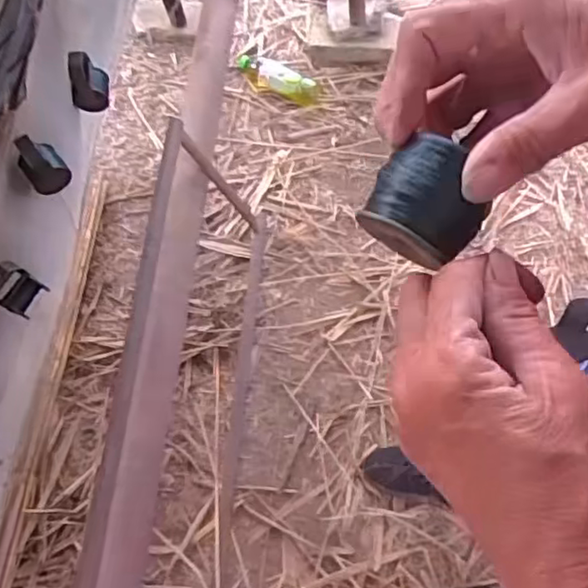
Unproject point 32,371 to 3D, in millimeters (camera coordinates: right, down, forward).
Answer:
(-354, 105, 850)

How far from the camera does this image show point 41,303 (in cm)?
84.5

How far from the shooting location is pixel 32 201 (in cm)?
80.9

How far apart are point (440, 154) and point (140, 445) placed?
32.25 inches

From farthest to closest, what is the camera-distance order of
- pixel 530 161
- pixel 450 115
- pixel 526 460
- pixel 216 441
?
pixel 216 441 → pixel 450 115 → pixel 530 161 → pixel 526 460

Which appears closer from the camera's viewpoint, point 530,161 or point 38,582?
point 530,161

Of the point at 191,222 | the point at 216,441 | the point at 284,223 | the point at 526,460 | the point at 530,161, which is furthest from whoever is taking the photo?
the point at 284,223

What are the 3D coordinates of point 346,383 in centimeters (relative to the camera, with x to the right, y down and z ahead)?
(10.9, 18.4, 127.1)

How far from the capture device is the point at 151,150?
1477mm

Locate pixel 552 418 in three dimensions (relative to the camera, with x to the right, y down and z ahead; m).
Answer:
(0.088, 0.042, 0.209)

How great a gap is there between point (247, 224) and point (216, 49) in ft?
1.196

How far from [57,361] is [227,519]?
1.576 ft

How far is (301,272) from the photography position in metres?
1.354

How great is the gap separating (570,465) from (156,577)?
3.754 feet

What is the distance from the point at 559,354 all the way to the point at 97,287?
1263 millimetres

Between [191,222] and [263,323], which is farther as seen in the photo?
[263,323]

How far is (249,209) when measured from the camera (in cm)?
131.9

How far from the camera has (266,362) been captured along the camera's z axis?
1.296 meters

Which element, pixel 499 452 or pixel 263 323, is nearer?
pixel 499 452

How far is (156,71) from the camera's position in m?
1.543

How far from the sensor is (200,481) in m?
1.233

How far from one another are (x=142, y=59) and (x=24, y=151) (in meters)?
0.924

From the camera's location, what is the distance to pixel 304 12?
61.61 inches
